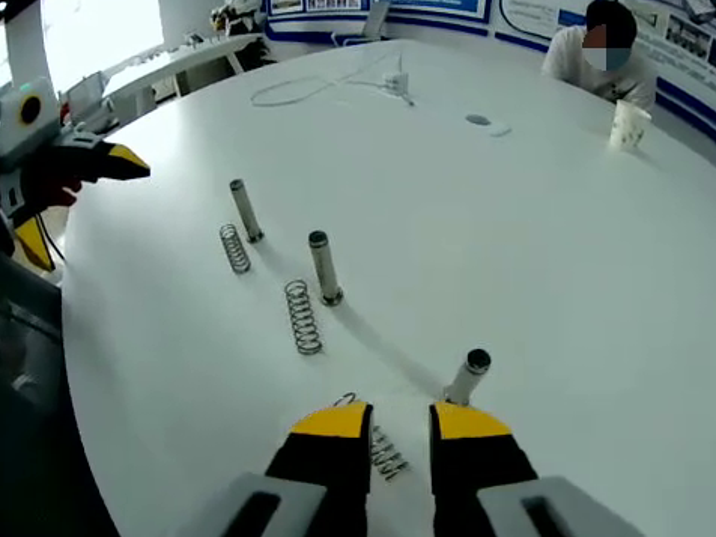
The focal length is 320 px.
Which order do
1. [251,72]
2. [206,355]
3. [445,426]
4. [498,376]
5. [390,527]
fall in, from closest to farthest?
[445,426]
[390,527]
[498,376]
[206,355]
[251,72]

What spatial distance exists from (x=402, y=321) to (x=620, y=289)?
194 millimetres

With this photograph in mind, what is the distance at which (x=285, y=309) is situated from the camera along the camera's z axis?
0.221 meters

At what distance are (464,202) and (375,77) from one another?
0.465 meters

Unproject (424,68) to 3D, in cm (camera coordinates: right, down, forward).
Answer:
(14.8, -48.6, 64.6)

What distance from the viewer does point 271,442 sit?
159 millimetres

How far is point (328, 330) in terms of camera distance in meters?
0.207

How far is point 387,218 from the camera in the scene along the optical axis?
276 millimetres

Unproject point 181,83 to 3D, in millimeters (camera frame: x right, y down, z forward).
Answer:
(-2004, -1933, 2616)

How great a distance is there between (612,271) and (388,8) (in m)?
2.767

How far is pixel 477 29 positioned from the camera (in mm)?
1661

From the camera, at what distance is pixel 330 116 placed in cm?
44.2

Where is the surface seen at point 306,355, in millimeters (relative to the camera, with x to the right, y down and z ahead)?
(-34, 56, 196)

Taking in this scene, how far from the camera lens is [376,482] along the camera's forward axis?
0.464 feet

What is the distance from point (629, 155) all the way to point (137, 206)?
75.6 centimetres

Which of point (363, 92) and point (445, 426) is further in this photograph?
point (363, 92)

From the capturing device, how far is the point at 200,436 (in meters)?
0.160

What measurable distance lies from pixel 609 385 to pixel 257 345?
242mm

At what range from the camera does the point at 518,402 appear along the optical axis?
6.33 inches

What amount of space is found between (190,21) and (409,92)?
444.3 cm

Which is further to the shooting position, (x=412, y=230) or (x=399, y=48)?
(x=399, y=48)

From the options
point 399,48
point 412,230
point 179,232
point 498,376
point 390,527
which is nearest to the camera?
point 390,527

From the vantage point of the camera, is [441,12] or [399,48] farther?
[441,12]
